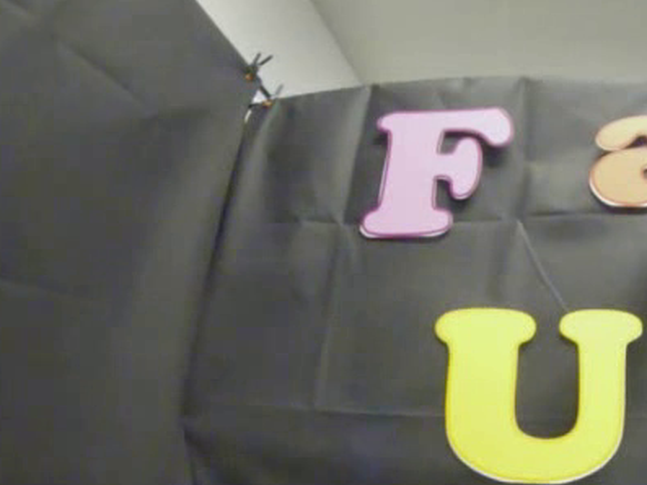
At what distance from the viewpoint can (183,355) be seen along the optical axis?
1.01 metres

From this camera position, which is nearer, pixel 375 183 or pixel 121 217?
pixel 121 217

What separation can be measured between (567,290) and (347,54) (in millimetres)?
2415

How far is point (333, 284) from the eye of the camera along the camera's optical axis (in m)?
1.01

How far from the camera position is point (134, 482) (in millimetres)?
807

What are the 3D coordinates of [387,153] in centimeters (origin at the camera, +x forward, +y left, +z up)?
(114.9, -12.9, 22.3)

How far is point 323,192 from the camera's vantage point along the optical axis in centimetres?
114.1

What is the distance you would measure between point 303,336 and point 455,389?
0.31 metres

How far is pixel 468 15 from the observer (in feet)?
7.68

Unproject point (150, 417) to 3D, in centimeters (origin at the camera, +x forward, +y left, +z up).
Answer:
(89.5, 34.7, -32.9)

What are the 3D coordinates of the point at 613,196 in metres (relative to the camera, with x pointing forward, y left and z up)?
(0.890, -0.542, 0.121)

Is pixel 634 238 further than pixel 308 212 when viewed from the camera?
No

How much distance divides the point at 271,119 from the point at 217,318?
0.57 m

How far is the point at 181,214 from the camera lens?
1.08 metres

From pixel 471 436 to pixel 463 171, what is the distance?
604 mm

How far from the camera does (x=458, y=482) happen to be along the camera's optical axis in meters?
0.74

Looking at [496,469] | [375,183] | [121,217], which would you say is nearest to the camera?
[496,469]

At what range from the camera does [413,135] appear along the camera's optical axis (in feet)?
3.77

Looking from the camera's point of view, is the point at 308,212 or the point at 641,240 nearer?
the point at 641,240

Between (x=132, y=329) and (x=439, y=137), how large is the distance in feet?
2.50

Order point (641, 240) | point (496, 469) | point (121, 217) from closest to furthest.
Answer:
point (496, 469) < point (641, 240) < point (121, 217)

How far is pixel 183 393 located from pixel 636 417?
84.8 cm

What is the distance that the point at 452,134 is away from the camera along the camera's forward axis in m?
1.12
